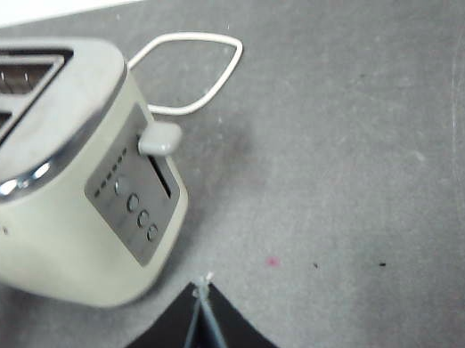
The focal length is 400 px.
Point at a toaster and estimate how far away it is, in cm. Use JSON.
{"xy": [53, 191], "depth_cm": 23.7}
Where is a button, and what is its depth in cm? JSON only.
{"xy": [134, 200], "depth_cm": 30.0}
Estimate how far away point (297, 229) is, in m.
0.373
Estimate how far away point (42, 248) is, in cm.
26.6
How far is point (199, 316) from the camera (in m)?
0.108
